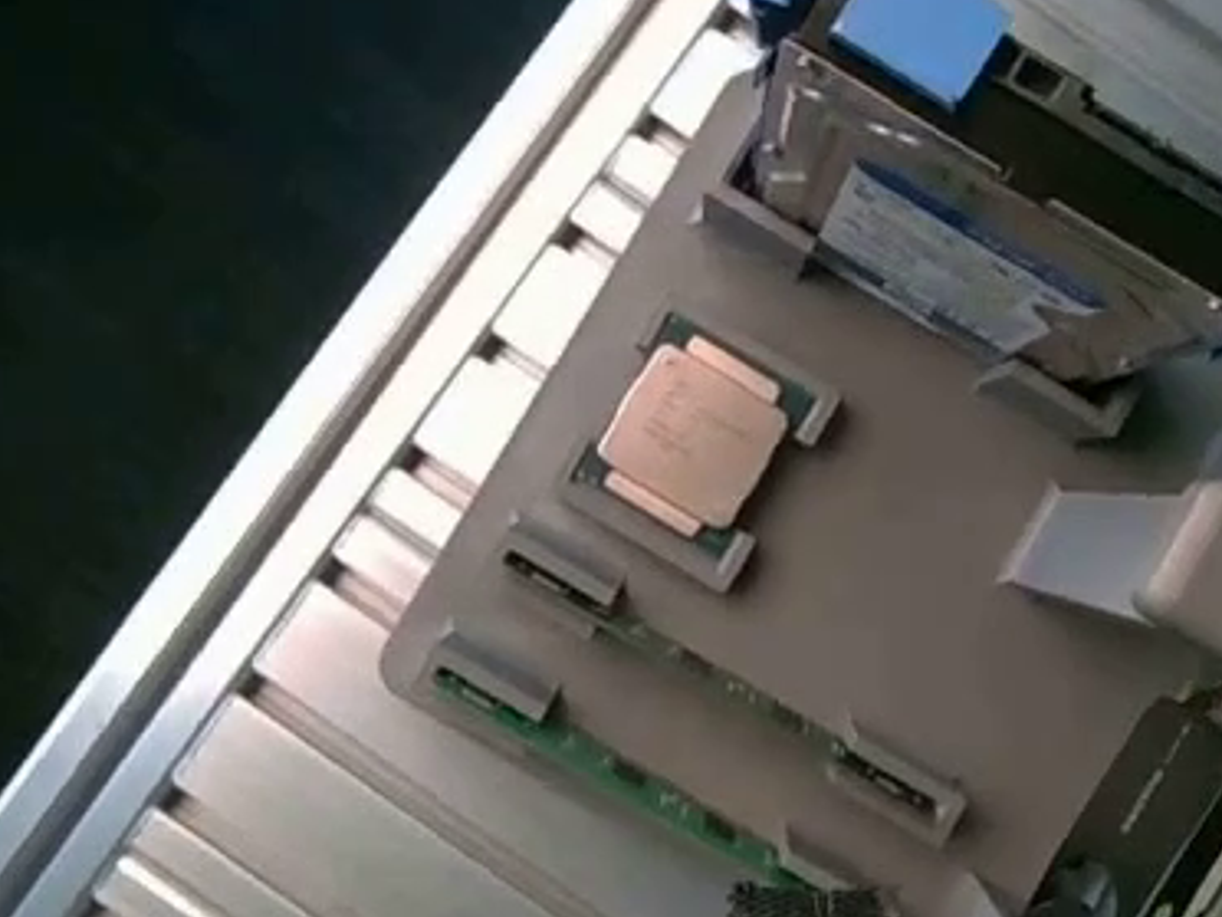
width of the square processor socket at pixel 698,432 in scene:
1.7 inches.
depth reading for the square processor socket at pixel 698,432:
14.1 inches.
